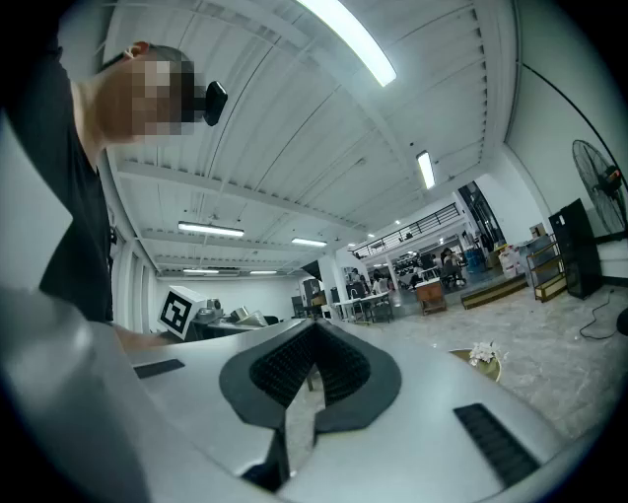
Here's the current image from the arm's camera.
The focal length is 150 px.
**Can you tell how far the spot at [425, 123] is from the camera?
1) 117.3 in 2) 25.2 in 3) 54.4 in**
3)

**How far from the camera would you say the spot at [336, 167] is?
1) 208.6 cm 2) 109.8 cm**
1)

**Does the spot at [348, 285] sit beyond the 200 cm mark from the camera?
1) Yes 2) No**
1)

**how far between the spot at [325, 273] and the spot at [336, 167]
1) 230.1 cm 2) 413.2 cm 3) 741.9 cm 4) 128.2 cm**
2)

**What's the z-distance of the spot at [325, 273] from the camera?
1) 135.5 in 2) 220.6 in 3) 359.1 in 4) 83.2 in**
2)

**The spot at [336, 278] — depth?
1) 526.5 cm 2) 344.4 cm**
1)

